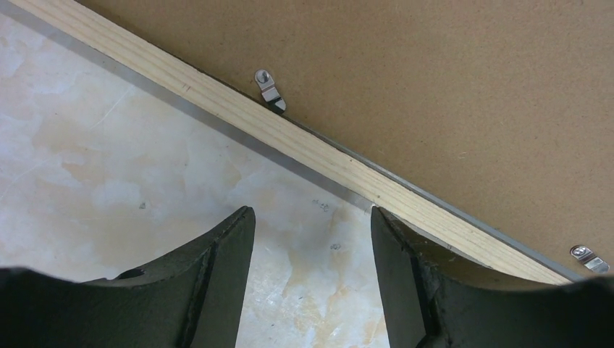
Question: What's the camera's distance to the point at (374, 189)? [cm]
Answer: 15.3

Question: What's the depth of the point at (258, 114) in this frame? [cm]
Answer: 14.6

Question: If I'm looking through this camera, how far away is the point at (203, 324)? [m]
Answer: 0.080

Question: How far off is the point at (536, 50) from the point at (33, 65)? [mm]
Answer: 264

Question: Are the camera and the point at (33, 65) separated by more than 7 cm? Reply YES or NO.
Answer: YES.

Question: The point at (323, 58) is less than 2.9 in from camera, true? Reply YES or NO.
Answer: NO.

